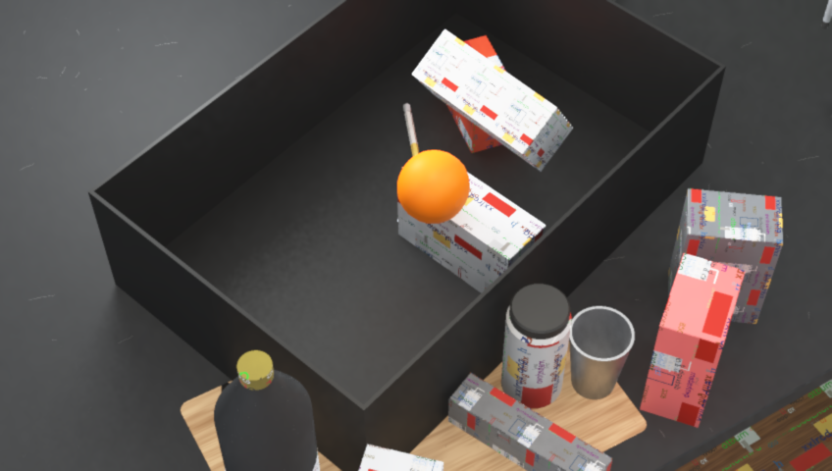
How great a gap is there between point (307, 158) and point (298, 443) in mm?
568

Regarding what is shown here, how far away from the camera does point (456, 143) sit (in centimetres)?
176.8

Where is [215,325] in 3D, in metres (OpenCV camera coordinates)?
(-0.210, 0.094, 1.491)

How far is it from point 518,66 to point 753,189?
0.342 metres

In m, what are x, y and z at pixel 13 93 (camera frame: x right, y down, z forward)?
(-0.516, -0.182, 1.827)

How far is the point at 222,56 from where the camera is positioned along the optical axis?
186.6cm

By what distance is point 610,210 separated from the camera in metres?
1.582

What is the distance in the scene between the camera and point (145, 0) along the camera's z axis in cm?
193.0

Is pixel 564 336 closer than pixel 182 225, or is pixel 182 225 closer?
pixel 564 336

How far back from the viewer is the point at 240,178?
171.9 centimetres

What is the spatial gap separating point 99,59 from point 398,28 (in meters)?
0.396

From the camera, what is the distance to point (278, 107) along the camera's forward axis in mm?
1697

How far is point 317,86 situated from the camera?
1.739 metres

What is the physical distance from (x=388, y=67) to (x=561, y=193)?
11.74 inches

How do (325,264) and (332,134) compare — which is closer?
(325,264)

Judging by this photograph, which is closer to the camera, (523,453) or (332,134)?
(523,453)

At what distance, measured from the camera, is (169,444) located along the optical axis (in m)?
1.518
